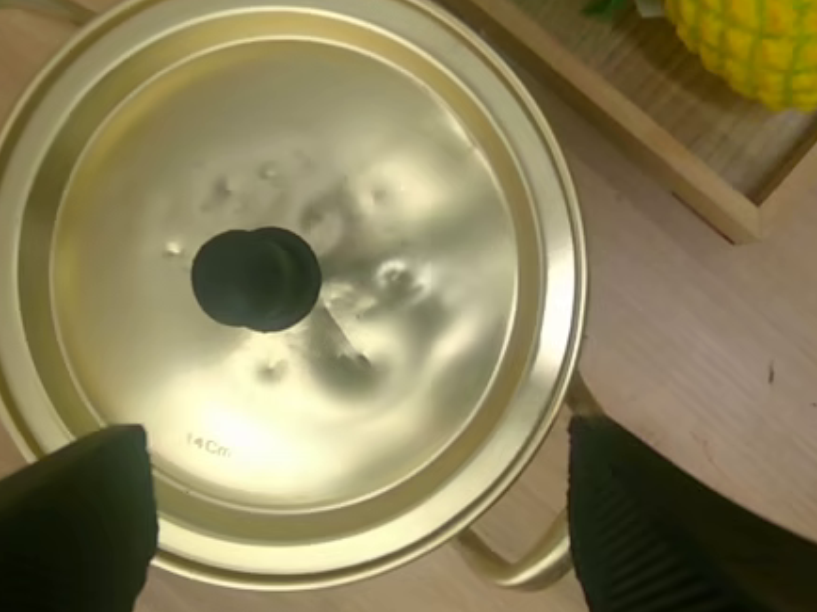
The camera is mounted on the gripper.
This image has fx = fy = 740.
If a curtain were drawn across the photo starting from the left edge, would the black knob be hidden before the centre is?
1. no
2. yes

2. yes

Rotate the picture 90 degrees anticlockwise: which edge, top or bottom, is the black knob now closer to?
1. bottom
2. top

1. bottom

